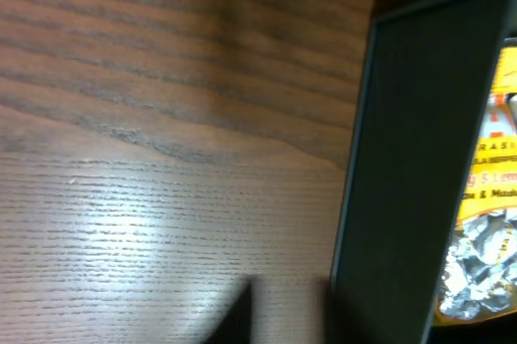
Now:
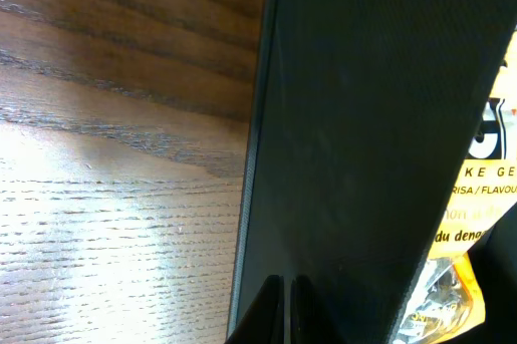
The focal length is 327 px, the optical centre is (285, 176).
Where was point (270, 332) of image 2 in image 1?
on the gripper
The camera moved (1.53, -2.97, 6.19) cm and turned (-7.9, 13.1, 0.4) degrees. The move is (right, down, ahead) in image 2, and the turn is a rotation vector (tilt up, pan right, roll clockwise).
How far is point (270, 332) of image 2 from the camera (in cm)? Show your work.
Same point in image 1: it moves with the camera, so can't triangulate
Estimated depth ≈ 6.3 cm
